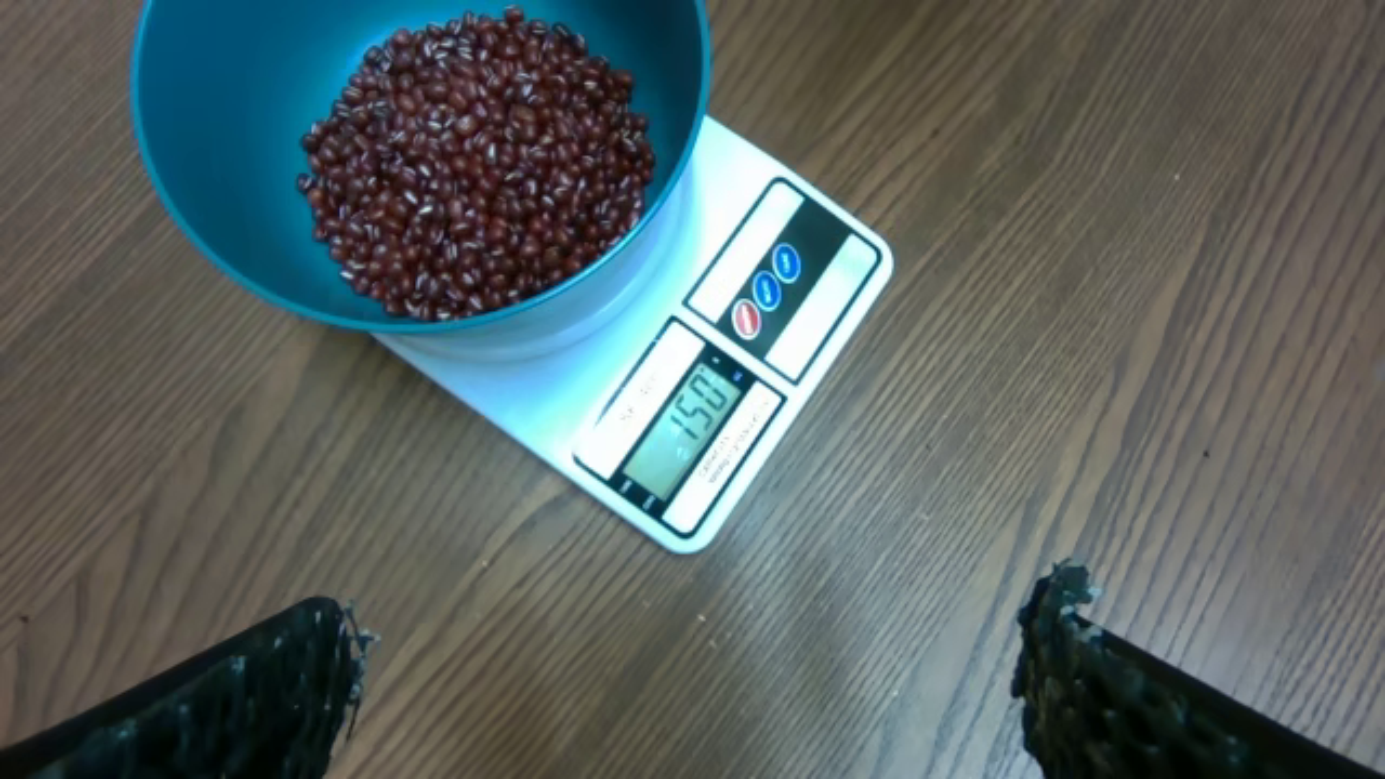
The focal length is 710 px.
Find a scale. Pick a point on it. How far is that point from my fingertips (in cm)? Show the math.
Where the fingertips would meet: at (689, 639), depth ≈ 9.5 cm
Scale: at (652, 381), depth ≈ 27.0 cm
Forward = object depth - fingertip depth = 27.0 - 9.5 = 17.5 cm
Right of the fingertips ≈ -1.6 cm
Down from the fingertips ≈ -3.7 cm
Straight-line distance = √(forward² + right² + down²) = √(17.5² + (-1.6)² + (-3.7)²) = 18.0 cm
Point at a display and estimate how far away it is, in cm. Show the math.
Location: (680, 433)
Edge pixels: (643, 485), (722, 376)
Span in the image = √((722 - 643)² + (485 - 376)²) = 135 px
Actual span ≈ 5.1 cm
Depth = focal length · actual span / span in the image = 710 · 5.1 / 135 = 26.8 cm
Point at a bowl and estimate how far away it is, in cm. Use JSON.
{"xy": [243, 68], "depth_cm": 23.0}
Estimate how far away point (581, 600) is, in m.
0.274
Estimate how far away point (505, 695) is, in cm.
26.7
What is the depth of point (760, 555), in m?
0.279
